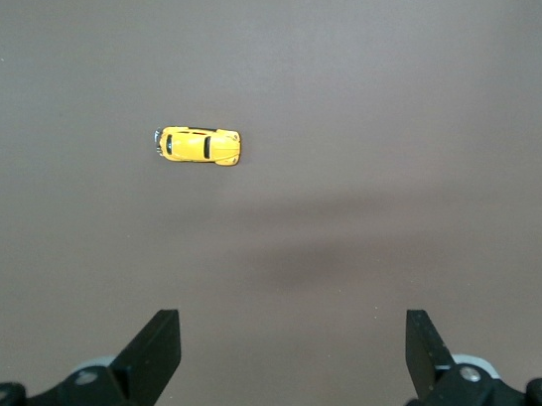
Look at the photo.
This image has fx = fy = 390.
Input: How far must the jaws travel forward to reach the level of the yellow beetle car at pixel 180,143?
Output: 34.6 centimeters from the fingertips.
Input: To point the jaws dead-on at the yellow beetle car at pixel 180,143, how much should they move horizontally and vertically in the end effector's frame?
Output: Move 17.2 centimeters left and 7.0 centimeters up.
